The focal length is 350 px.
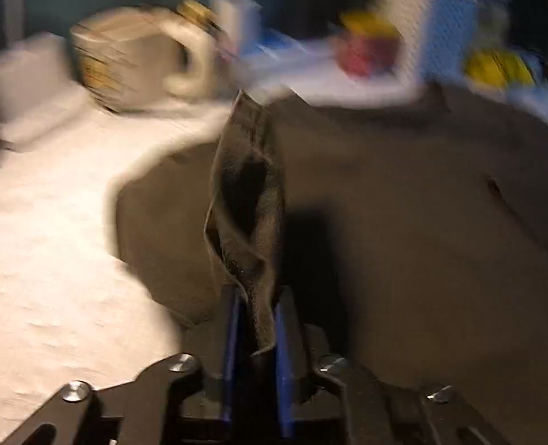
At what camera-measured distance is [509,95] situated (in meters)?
0.336

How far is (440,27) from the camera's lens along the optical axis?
0.939 ft

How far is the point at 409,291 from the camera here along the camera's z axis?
167 millimetres

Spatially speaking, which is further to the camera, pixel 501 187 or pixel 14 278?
pixel 501 187

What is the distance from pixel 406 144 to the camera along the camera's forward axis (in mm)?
248

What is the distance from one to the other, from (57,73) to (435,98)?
0.367 meters

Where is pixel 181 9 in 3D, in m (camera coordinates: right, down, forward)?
(-0.078, -0.184, 0.252)

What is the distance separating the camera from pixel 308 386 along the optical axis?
7.5cm

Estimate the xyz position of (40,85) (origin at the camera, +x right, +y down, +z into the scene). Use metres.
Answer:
(-0.221, -0.129, 0.256)

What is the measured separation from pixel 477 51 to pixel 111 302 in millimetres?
437

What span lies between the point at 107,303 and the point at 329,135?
0.597ft

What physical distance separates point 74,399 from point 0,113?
31.4cm

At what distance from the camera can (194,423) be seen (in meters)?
0.066

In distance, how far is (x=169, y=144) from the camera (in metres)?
0.247

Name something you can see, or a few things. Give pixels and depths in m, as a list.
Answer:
- shirt (428, 202): 0.209 m

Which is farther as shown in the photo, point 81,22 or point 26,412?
point 81,22

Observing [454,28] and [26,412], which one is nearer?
[26,412]

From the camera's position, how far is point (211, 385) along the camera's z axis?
75 mm
